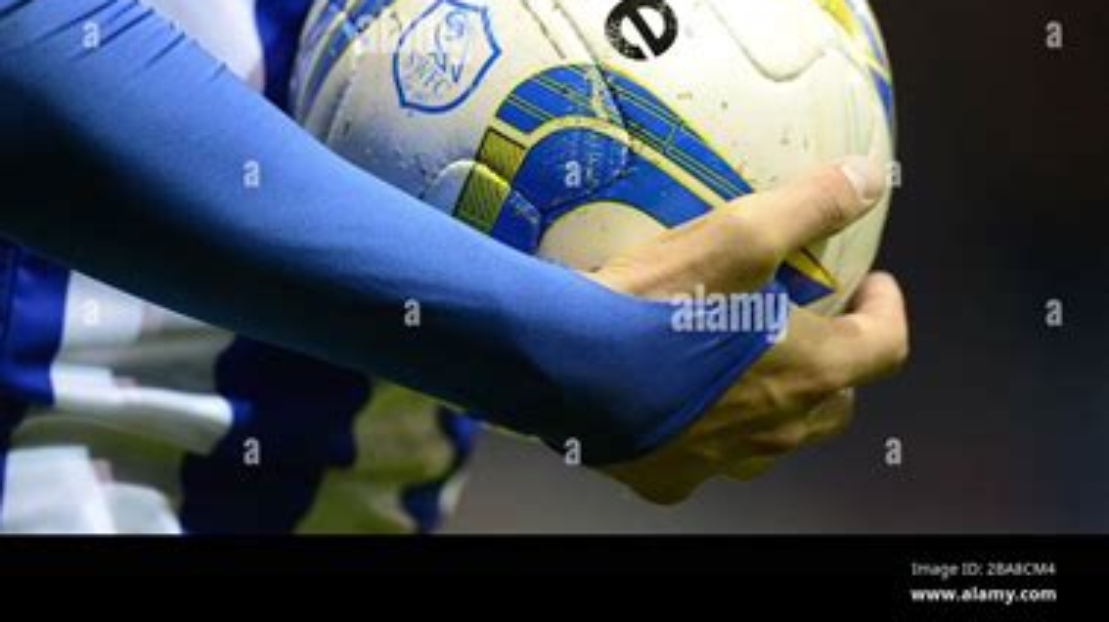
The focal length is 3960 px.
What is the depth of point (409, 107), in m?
1.480
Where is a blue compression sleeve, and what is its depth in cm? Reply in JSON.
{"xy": [186, 198], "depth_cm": 134.7}
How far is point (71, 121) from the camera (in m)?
1.335
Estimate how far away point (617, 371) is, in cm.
141.6
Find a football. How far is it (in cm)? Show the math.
Position in the image: (597, 48)
Edge pixels: (309, 19), (890, 83)
Apparent span = sqrt((890 - 309)^2 + (83 - 19)^2) = 585 px
Physical span: about 21.9 cm
Depth = focal length * physical span / apparent span = 3960 * 21.9 / 585 = 148.2 cm
